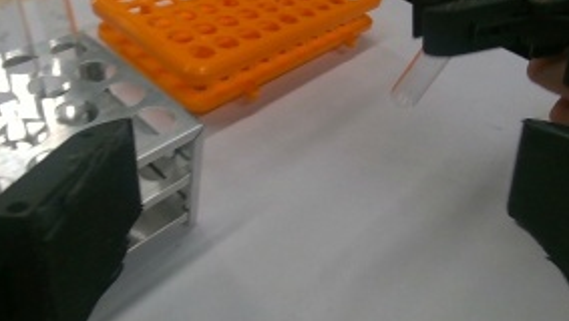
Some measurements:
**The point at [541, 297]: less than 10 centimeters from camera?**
No

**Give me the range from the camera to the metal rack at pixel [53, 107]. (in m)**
Approximately 0.189 meters

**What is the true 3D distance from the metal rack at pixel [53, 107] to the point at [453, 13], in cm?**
Approximately 17.8 centimeters

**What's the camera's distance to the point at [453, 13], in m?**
Approximately 0.183 meters

